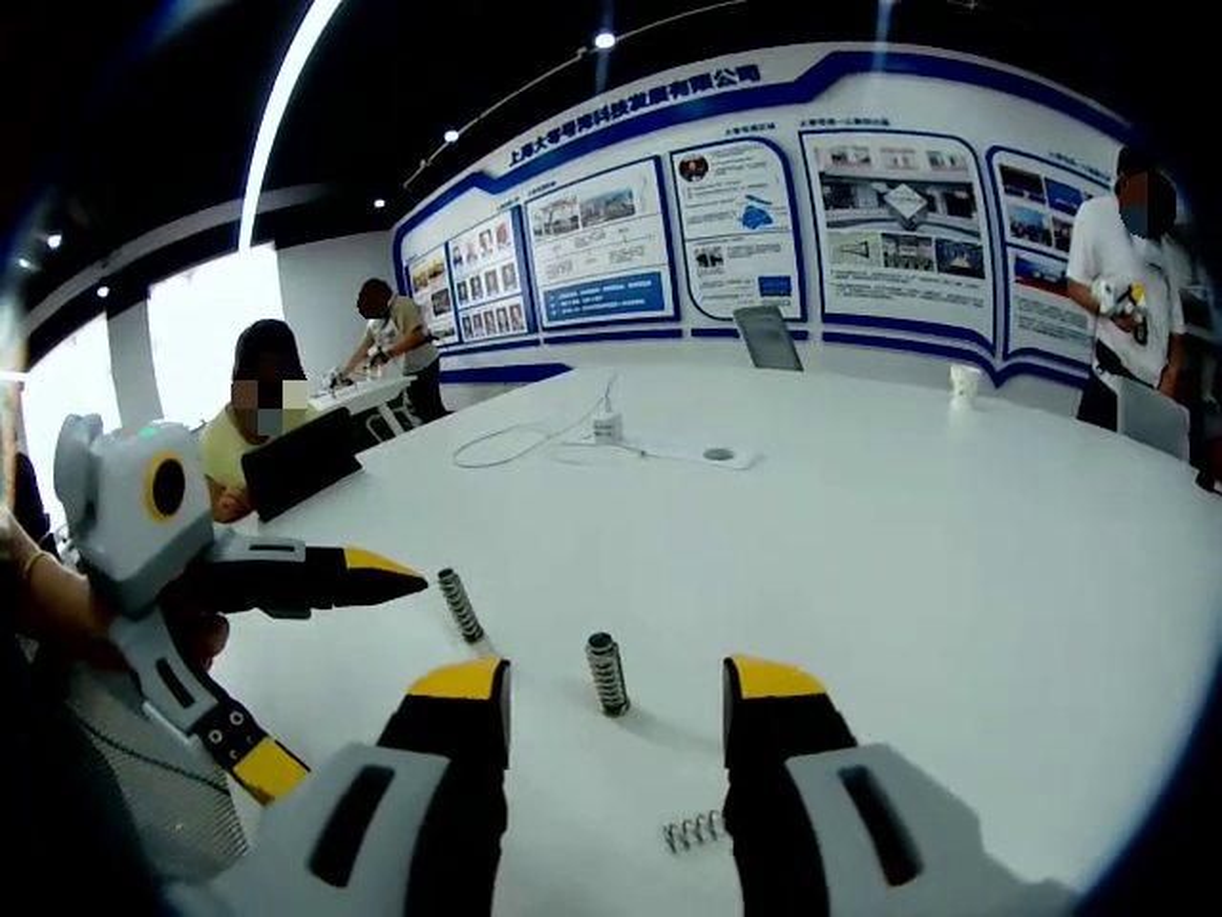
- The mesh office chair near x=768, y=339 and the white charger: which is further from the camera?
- the mesh office chair
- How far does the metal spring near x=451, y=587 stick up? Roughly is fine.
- about 5cm
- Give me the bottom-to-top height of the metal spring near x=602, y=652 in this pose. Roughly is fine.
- about 6cm
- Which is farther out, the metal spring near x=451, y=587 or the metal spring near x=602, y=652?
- the metal spring near x=451, y=587
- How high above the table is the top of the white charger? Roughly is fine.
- about 4cm
